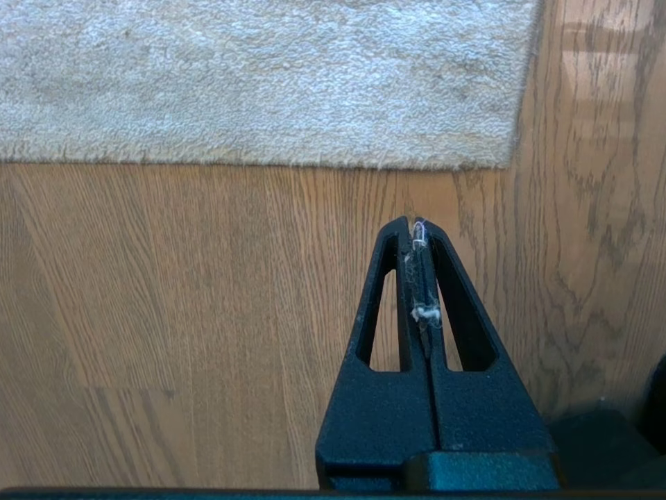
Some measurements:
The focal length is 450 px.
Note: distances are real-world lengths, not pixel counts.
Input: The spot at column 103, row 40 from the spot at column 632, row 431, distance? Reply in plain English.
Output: roughly 64.3 centimeters
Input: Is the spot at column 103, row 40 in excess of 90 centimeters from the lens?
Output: no
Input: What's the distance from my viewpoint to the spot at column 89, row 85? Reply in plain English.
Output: Approximately 42.3 centimeters.
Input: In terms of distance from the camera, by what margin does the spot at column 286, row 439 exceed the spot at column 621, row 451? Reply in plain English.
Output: 15.7 centimeters behind.
